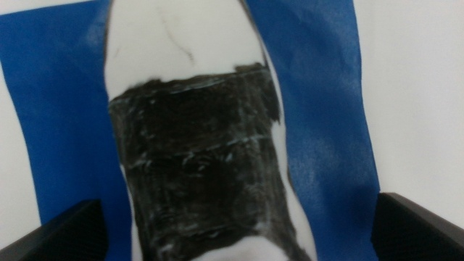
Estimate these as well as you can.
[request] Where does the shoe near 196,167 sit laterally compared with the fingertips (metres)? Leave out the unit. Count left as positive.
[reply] 0.015
